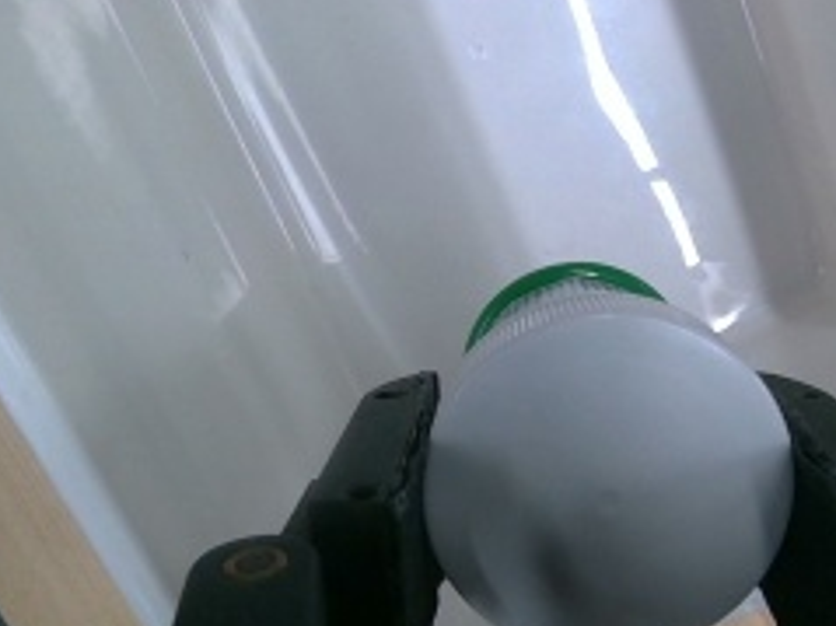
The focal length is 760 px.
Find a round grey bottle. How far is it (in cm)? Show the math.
Pixel: (606, 484)
Endpoints: (445, 392), (770, 554)
Apparent size = √((770 - 445)² + (554 - 392)²) = 363 px
Actual size ≈ 4.0 cm
Distance from the camera = focal length × actual size / apparent size = 760 × 4.0 / 363 = 8.4 cm
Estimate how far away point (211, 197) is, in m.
0.223
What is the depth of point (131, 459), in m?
0.244
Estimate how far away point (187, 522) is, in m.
0.250
